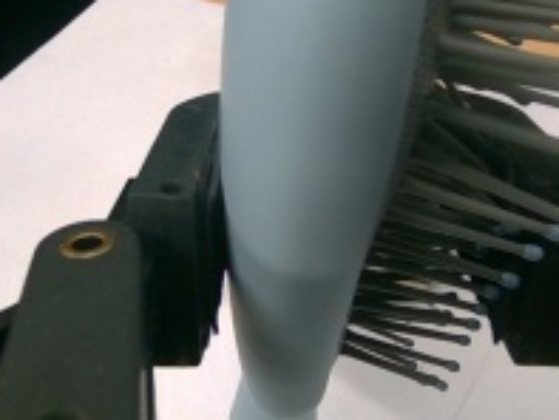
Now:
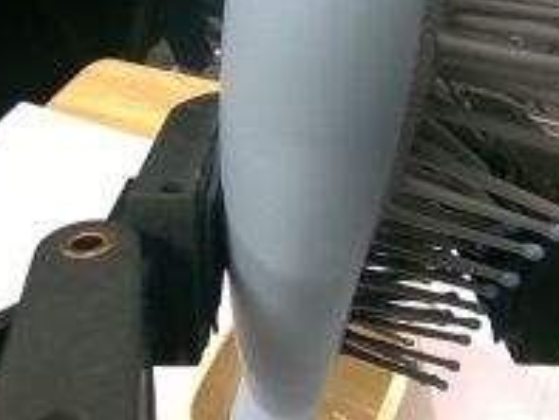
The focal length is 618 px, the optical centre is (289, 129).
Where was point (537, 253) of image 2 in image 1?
on the gripper
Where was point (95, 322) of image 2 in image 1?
on the gripper
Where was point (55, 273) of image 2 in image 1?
on the gripper
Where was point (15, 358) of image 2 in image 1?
on the gripper
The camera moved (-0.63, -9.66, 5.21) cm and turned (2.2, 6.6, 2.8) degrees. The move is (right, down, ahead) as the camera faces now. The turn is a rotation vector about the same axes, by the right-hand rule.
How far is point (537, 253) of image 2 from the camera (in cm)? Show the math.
In image 1: it moves with the camera, so can't triangulate
Depth ~ 8.0 cm
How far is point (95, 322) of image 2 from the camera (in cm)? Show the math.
In image 1: it moves with the camera, so can't triangulate
Depth ~ 6.1 cm
